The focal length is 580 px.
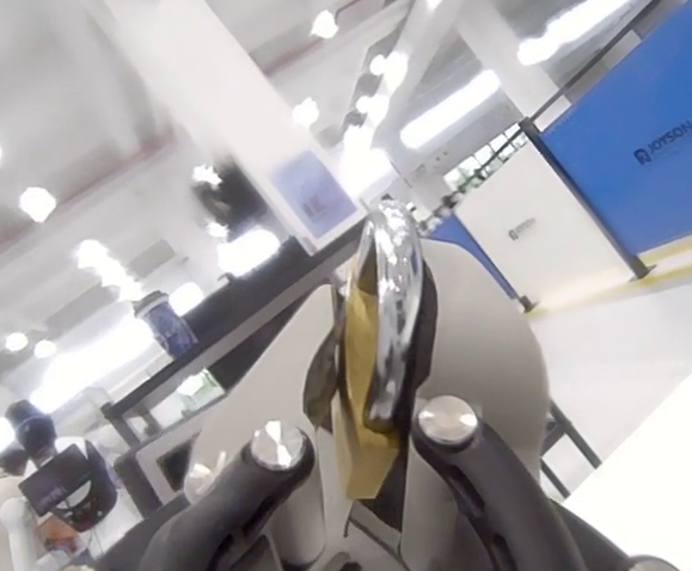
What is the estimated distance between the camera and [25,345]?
6986 mm

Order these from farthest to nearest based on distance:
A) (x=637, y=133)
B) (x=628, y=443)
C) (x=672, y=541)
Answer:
(x=637, y=133) > (x=628, y=443) > (x=672, y=541)

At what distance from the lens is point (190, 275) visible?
699.5 cm

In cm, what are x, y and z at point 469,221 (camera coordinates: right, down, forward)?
(85.1, -44.3, 402.4)

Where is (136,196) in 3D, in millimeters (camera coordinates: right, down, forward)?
(-2296, -960, 6412)

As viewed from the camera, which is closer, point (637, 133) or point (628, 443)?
point (628, 443)

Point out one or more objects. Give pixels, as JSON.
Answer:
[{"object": "chrome shackle", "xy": [398, 276]}]

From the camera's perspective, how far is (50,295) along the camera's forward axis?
6.804 metres

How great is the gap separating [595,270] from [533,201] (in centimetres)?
56.8

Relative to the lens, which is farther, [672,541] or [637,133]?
[637,133]

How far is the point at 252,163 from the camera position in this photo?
350.8cm

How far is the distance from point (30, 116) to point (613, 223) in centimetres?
449.6

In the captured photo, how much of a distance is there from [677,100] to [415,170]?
14.420 feet

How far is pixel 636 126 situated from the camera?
2673mm

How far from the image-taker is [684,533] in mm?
470

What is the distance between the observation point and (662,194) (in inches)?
110.60

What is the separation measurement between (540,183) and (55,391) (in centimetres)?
618.3

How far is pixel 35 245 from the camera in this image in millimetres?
6035
